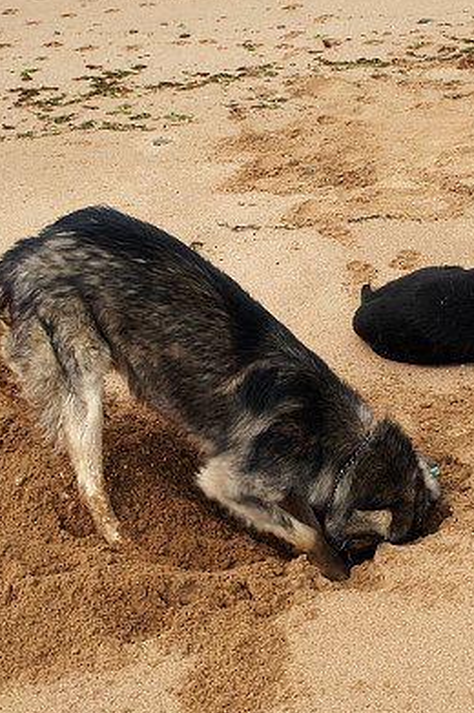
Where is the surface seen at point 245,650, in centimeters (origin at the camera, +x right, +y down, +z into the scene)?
(3, 93, 335)

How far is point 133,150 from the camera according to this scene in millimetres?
6994

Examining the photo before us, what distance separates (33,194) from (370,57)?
3.06 metres

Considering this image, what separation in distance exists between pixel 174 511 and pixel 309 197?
2.63 meters

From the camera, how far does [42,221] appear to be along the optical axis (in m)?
6.21

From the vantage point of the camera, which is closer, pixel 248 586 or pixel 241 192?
pixel 248 586

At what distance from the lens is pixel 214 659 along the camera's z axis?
333 centimetres

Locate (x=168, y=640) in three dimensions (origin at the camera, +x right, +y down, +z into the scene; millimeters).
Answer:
(-217, 917, 3422)

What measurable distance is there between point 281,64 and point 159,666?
19.0 feet

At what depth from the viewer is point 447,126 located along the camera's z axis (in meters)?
6.85

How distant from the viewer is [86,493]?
412 centimetres

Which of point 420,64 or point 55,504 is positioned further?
point 420,64

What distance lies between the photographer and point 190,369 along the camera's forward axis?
4.22m

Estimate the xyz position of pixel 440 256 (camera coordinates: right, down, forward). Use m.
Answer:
(1.12, -0.55, 5.61)

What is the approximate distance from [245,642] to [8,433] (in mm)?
1622

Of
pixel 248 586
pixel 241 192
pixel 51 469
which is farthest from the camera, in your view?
pixel 241 192

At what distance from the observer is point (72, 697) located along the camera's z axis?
330 cm

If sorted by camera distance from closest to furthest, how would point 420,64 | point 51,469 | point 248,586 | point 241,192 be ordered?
point 248,586, point 51,469, point 241,192, point 420,64

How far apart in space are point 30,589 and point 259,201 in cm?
326

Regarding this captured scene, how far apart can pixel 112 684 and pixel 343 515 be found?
1.08m

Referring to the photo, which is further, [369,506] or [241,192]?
[241,192]

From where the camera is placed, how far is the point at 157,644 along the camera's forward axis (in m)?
3.42

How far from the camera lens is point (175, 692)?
3.26 meters
